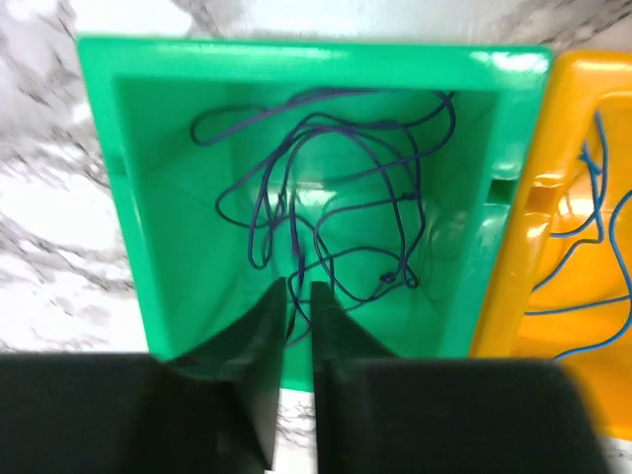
### Guess how far the spot at pixel x=292, y=423 is from the lens. A rough figure will do.
about 28 cm

### So how far away from us is the spot at pixel x=352, y=148 in this picture? A rough figure will do.
about 18 cm

### What is the distance between the camera and the spot at pixel x=194, y=185? A rough figure will do.
about 15 cm

### Compared with the spot at pixel x=39, y=418, is the spot at pixel x=554, y=240 farther from the camera? (Y/N)
Y

